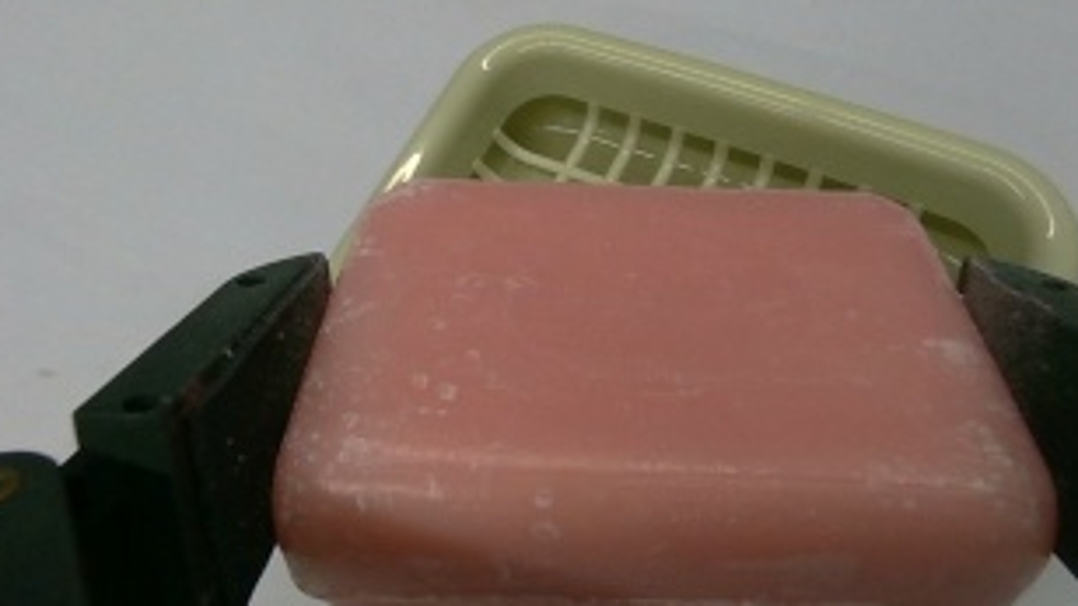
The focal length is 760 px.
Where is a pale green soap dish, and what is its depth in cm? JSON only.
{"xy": [568, 103], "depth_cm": 16.8}
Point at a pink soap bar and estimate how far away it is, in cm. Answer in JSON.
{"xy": [656, 411], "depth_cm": 7.3}
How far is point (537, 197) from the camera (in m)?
0.099
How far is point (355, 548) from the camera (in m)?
0.068
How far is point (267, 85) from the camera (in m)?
0.210
